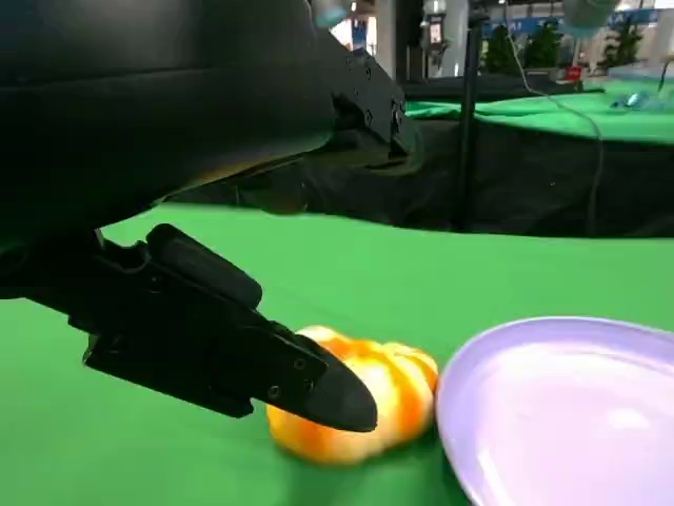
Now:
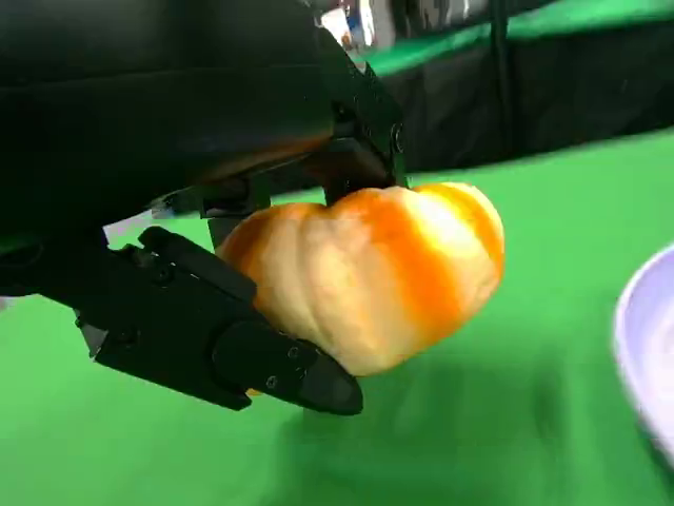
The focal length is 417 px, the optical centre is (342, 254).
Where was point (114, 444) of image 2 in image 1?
[108, 386]
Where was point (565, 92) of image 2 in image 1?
[508, 176]
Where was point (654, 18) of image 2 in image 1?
[583, 137]
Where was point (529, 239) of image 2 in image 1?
[432, 299]
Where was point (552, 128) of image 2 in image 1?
[492, 202]
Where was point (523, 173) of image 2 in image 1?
[449, 243]
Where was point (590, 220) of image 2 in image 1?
[476, 294]
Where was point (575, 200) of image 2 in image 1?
[473, 276]
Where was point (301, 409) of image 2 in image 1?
hidden
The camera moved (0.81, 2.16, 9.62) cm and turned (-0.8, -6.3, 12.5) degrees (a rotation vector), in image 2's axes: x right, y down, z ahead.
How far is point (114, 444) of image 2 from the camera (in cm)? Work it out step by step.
Same point in image 1: (108, 386)
Lens distortion: small
With the camera's turn undone = (108, 386) rotated by (0.8, 6.3, -12.5) degrees = (197, 413)
Shift in x = 197 - 114 = 83 px
Pixels from centre = 197 - 342 = -145 px
Depth = (focal length * move right - pixels from centre * move ahead) / shift = (417 * 0.81 - (-145) * 9.62) / 83 = (337.77 - (-1394.9)) / 83 = 1732.67 / 83 = 20.9 cm
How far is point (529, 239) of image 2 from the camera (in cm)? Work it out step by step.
Same point in image 1: (432, 299)
Lens distortion: small
With the camera's turn undone = (432, 299) rotated by (0.8, 6.3, -12.5) degrees = (488, 268)
Shift in x = 488 - 529 = -41 px
Pixels from centre = 488 - 342 = 146 px
Depth = (focal length * move right - pixels from centre * move ahead) / shift = (417 * 0.81 - 146 * 9.62) / (-41) = (337.77 - 1404.52) / (-41) = -1066.75 / (-41) = 26.0 cm
